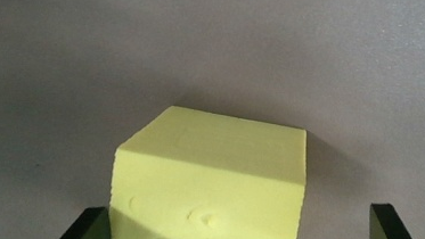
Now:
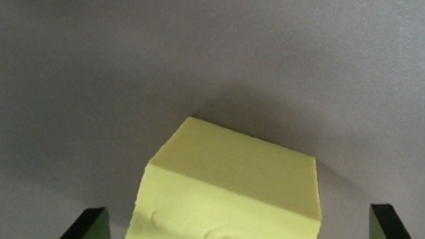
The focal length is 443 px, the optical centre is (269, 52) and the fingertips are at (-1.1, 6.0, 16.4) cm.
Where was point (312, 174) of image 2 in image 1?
[301, 144]
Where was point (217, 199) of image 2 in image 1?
[193, 177]
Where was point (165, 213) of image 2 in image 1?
[143, 197]
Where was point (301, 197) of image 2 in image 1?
[285, 165]
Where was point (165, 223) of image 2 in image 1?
[145, 208]
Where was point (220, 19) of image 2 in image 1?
[210, 14]
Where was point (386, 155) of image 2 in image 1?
[384, 152]
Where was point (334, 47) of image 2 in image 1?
[328, 39]
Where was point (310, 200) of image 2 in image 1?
[295, 167]
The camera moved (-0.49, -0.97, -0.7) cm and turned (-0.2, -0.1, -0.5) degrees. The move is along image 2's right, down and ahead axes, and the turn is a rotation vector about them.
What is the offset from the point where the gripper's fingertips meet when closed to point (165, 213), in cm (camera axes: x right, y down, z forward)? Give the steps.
Same point in image 1: (143, 197)
Lens distortion: small
Corrected for the turn = (143, 197) rotated by (0.2, 0.1, 0.5) degrees = (143, 194)
Parallax in x = 143 - 165 = -22 px
Pixels from centre = 143 - 269 = -126 px
Depth = (focal length × move right - pixels from centre × move ahead) / parallax = (443 × (-0.49) - (-126) × (-0.7)) / (-22) = (-217.07 - 88.2) / (-22) = -305.27 / (-22) = 13.9 cm
Right of the camera = (x - centre x) × depth / focal length = (165 - 269) × 13.9 / 443 = -3.3 cm
Down from the camera = (y - centre y) × depth / focal length = (213 - 52) × 13.9 / 443 = 5.1 cm
From the fingertips = (right, down, depth) - fingertips = (-3.3, 5.1, 13.9) - (-1.1, 6.0, 16.4) = (-2.2, -0.9, -2.5) cm
Would closing now pinch that exact spot? maybe
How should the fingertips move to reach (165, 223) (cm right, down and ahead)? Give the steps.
Same point in image 1: (145, 208)
Lens distortion: small
Corrected for the turn = (145, 208) rotated by (0.2, 0.1, 0.5) degrees = (145, 205)
Parallax in x = 145 - 165 = -20 px
Pixels from centre = 145 - 269 = -124 px
Depth = (focal length × move right - pixels from centre × move ahead) / parallax = (443 × (-0.49) - (-124) × (-0.7)) / (-20) = (-217.07 - 86.8) / (-20) = -303.87 / (-20) = 15.2 cm
Right of the camera = (x - centre x) × depth / focal length = (165 - 269) × 15.2 / 443 = -3.6 cm
Down from the camera = (y - centre y) × depth / focal length = (223 - 52) × 15.2 / 443 = 5.9 cm
From the fingertips = (right, down, depth) - fingertips = (-3.6, 5.9, 15.2) - (-1.1, 6.0, 16.4) = (-2.5, -0.1, -1.2) cm
Would closing now pinch that exact spot? maybe
